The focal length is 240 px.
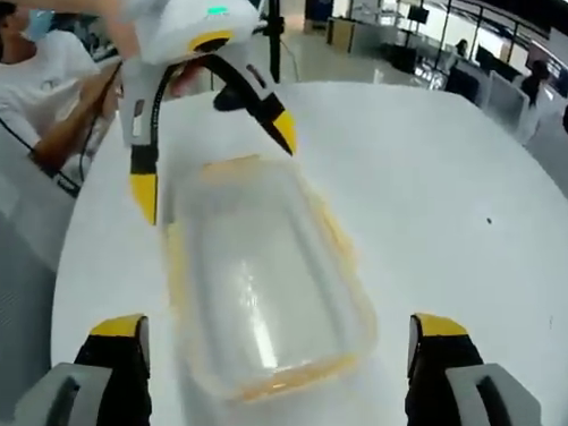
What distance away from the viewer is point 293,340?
18.2 cm

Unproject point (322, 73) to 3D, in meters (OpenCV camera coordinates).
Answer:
(0.513, -1.812, 2.713)

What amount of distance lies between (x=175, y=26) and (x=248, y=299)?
212mm

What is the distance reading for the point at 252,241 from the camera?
9.62 inches

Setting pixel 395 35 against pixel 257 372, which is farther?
pixel 395 35

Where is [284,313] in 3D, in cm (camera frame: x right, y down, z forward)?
(0.0, 8.8, 19.8)

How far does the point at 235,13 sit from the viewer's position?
92mm

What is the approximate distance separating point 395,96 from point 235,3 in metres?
0.607

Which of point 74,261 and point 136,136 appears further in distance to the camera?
point 74,261

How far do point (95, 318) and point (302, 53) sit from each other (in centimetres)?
426.3

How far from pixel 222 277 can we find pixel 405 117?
0.504 m

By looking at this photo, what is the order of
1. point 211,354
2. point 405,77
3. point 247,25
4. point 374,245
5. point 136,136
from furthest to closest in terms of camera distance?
point 405,77
point 374,245
point 211,354
point 136,136
point 247,25

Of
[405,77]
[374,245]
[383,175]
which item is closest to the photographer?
[374,245]

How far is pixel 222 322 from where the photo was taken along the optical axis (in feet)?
0.619

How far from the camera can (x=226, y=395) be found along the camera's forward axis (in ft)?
0.480

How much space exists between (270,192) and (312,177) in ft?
0.203

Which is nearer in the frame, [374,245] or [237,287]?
[237,287]

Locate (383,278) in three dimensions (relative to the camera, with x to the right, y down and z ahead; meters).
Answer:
(0.101, 0.066, 0.222)

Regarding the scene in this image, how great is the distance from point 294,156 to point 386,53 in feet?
15.875

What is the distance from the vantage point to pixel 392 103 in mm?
515

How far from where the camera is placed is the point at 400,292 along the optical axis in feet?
0.690

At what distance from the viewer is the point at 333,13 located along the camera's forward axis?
3683 millimetres

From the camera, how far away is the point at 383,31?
3249 mm
